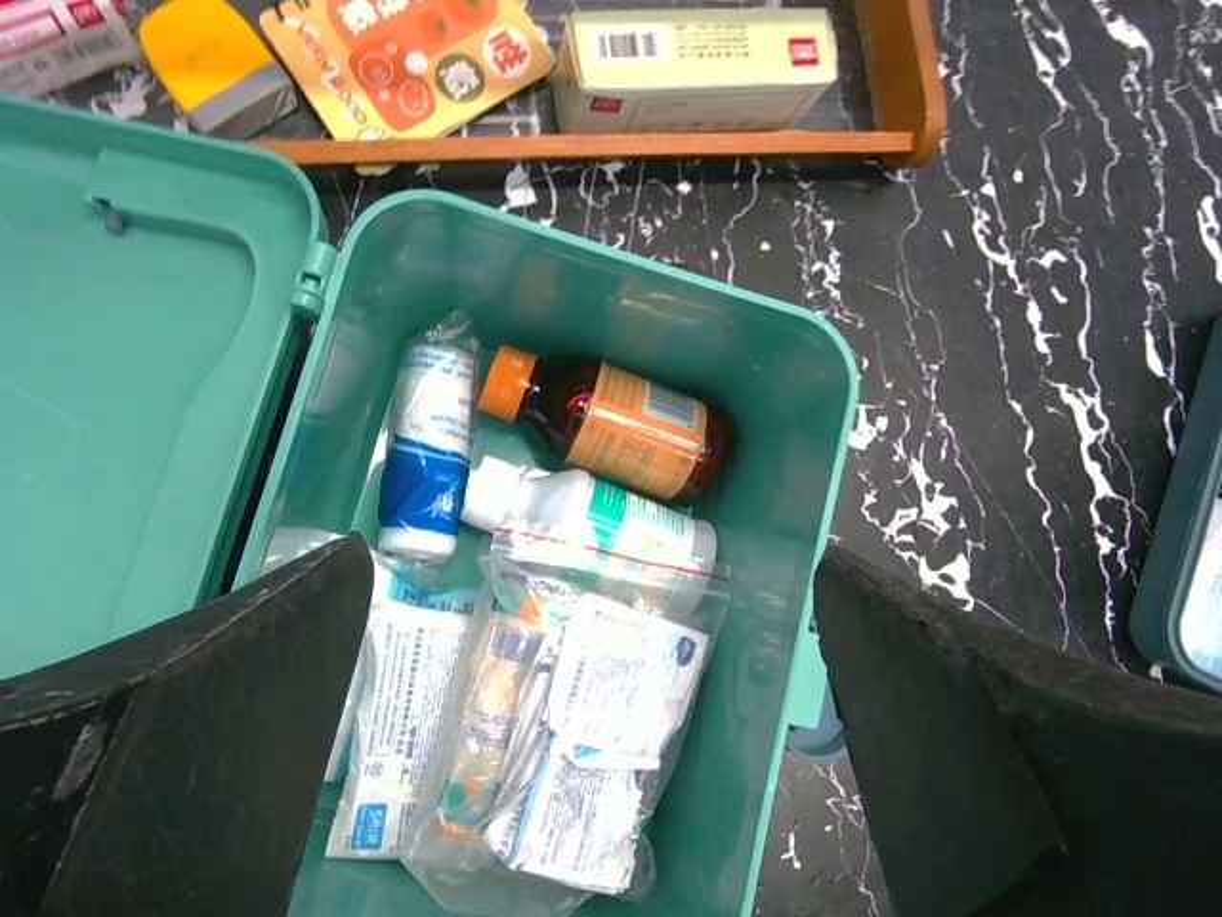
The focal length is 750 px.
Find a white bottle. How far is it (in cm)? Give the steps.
Location: (634, 526)
Edge pixels: (469, 488), (714, 536)
Apparent span = √((714 − 469)² + (536 − 488)²) = 250 px
Real span ≈ 9.8 cm
Depth = focal length × real span / apparent span = 750 × 9.8 / 250 = 29.4 cm
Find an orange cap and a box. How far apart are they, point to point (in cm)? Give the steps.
Orange cap: pixel (506, 386), depth ≈ 29.5 cm
Box: pixel (642, 71), depth ≈ 30.1 cm
Gap in the image plane ≈ 13.9 cm
Depth gap = 30.1 − 29.5 = 0.6 cm
Total distance = √(gap in the image plane² + depth gap²) = √(13.9² + 0.6²) = 13.9 cm
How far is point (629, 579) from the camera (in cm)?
25.8
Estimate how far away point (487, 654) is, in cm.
26.0
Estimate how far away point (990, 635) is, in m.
0.10
